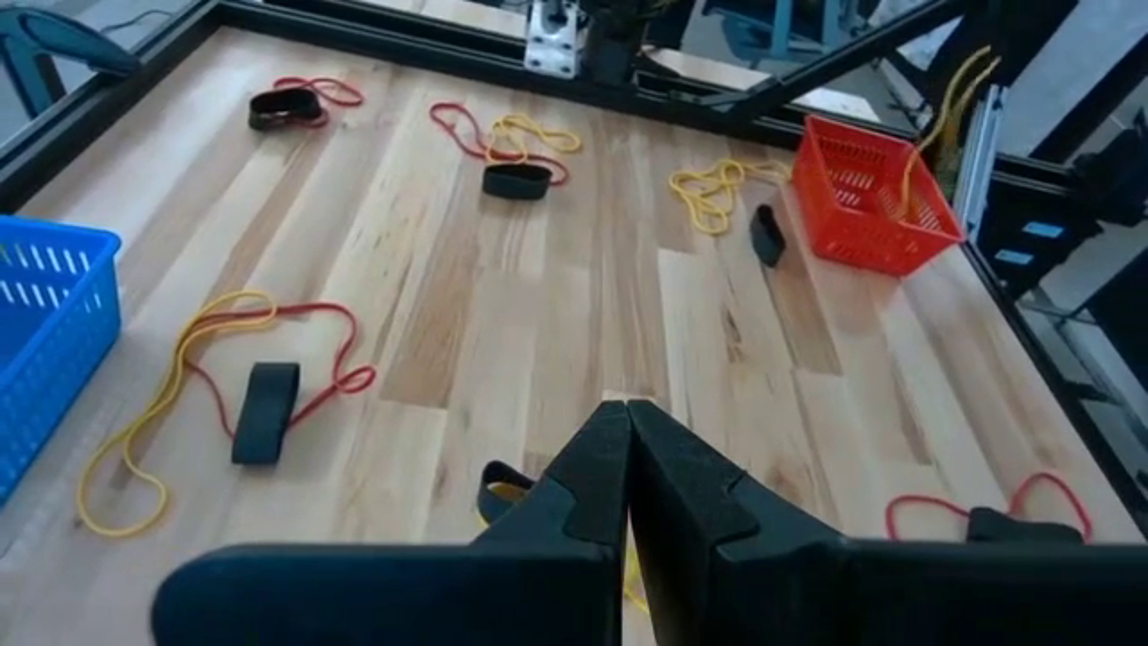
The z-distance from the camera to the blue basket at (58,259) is 282 mm.
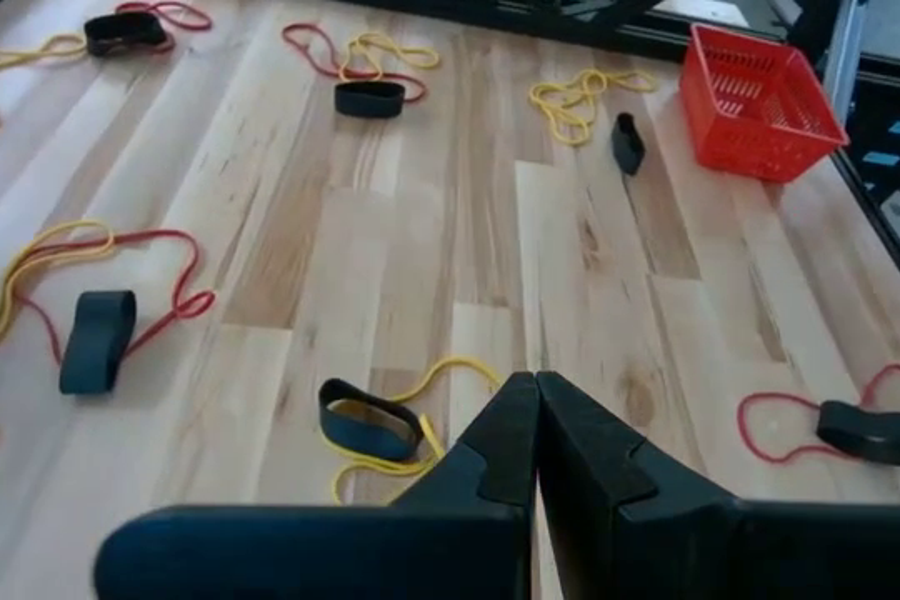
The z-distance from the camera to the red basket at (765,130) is 421 mm.
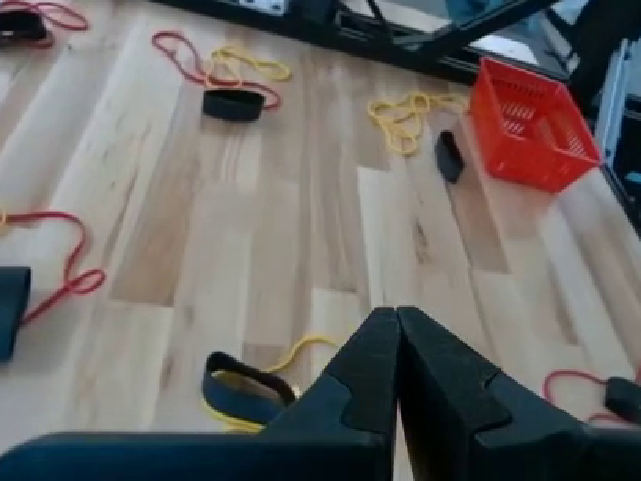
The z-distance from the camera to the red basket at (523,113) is 614 mm.
